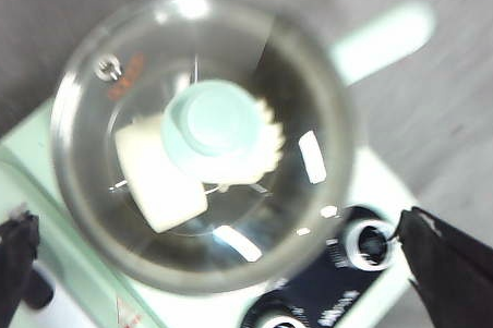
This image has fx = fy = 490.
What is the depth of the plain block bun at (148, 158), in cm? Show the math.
Physical size ≈ 6.0 cm
Edges: (129, 124), (184, 220)
Apparent size = √((184 - 129)² + (220 - 124)²) = 111 px
Depth = focal length · physical size / apparent size = 490 · 6.0 / 111 = 26.5 cm
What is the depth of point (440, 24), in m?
0.447
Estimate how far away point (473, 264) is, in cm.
9.0
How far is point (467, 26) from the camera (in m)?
0.449
